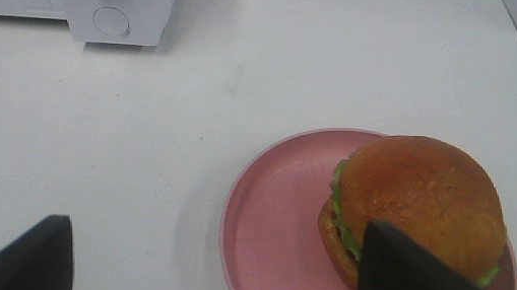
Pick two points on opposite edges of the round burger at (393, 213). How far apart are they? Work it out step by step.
Physical size: about 11.6 cm
Edge pixels: (323, 206), (505, 225)
Apparent size = sqrt((505 - 323)^2 + (225 - 206)^2) = 183 px
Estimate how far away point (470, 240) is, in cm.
28.7
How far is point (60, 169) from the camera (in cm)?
43.8
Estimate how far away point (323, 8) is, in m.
0.59
